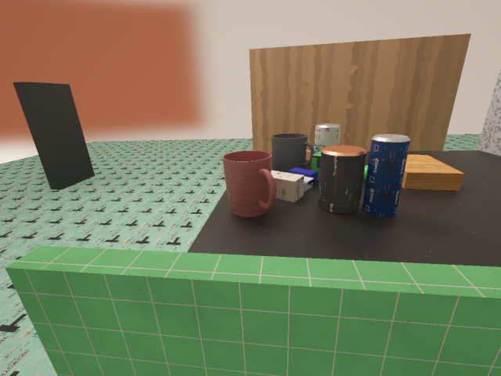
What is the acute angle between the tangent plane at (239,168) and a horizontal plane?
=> 89 deg.
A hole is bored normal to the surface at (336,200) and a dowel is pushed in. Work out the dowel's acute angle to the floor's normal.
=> 90 deg.
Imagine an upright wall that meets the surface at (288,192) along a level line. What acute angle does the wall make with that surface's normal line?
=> 90 deg.
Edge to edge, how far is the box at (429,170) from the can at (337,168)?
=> 15 centimeters.
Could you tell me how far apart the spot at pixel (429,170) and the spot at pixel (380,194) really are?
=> 22 centimeters.
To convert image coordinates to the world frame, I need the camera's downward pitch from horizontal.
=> 21 deg.
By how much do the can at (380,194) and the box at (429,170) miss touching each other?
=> 13 centimeters.
